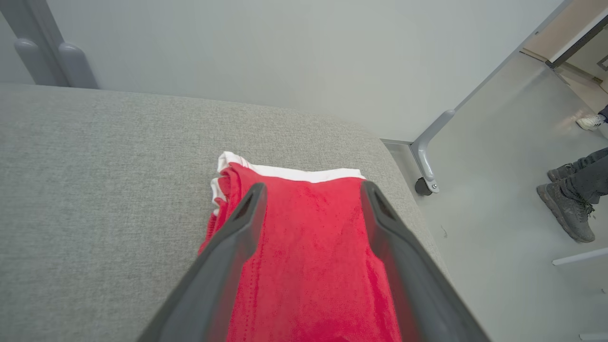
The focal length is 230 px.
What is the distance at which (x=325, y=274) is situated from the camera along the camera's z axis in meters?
0.161

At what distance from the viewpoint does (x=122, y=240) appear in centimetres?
15.9

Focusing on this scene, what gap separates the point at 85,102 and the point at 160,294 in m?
0.196

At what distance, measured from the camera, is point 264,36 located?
47.0cm

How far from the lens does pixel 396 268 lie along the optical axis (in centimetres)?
7.1

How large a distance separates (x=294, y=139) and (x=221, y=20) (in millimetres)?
319

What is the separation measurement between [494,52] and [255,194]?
802 millimetres

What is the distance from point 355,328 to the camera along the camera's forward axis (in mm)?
146

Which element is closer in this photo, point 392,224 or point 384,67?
point 392,224

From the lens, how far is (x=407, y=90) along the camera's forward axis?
0.668 metres

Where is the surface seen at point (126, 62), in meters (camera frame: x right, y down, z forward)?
(-0.357, -0.216, 0.458)

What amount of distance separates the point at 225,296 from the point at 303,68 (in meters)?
0.553

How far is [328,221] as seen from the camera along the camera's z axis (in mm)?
186

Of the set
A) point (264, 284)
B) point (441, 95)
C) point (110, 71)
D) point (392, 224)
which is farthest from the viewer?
point (441, 95)

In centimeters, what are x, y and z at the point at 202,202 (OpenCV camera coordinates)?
(-8.3, 2.7, 19.2)

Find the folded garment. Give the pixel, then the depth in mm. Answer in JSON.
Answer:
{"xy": [309, 271], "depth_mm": 156}

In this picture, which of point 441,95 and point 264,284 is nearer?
point 264,284

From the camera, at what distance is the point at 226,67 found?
510 mm
